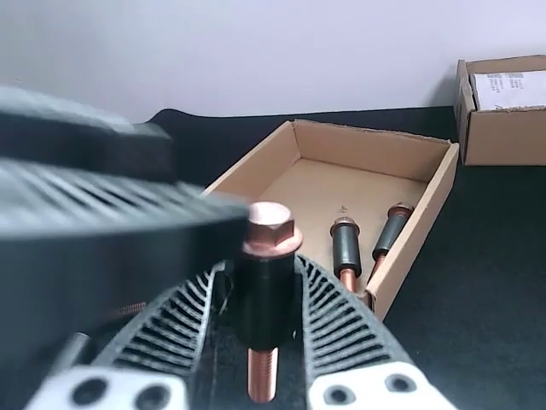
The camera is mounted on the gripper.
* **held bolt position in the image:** (270,224)
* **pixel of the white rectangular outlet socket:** No white rectangular outlet socket in view
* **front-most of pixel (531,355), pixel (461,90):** Pixel (531,355)
